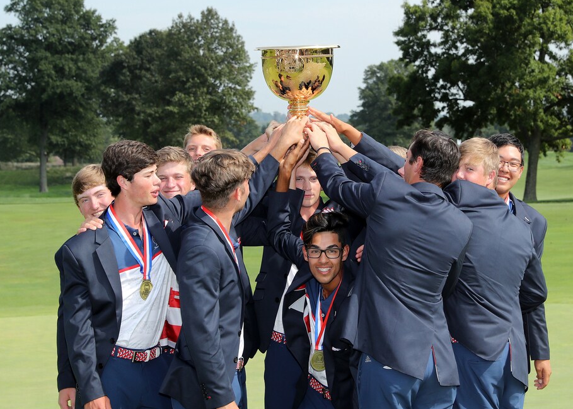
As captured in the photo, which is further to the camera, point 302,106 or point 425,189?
point 302,106

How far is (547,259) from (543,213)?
11071 mm

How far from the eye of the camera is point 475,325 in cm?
416

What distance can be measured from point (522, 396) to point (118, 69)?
6402 centimetres

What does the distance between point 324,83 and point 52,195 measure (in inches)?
1874

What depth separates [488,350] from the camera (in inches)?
164

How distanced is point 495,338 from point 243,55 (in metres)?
63.4

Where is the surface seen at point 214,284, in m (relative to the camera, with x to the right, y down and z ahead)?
(-0.36, 0.40, 3.74)

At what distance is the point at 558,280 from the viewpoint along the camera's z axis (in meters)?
13.1

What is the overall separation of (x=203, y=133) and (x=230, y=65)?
194 ft

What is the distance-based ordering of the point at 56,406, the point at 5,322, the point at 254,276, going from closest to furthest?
1. the point at 56,406
2. the point at 5,322
3. the point at 254,276

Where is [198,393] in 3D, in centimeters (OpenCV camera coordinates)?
(-44, 96, 381)

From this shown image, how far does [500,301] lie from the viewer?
4221 mm

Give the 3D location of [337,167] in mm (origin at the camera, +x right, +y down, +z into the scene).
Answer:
(281, -201, 4144)

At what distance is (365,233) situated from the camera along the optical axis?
4377 mm

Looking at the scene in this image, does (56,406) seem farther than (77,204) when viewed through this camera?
Yes

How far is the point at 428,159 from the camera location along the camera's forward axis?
3880 mm

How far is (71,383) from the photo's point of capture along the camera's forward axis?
4.10 m

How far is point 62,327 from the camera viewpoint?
4148 millimetres

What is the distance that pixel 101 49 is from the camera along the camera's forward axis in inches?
2698

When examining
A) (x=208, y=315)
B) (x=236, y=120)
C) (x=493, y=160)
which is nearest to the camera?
(x=208, y=315)

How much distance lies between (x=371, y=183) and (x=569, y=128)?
40.8 m
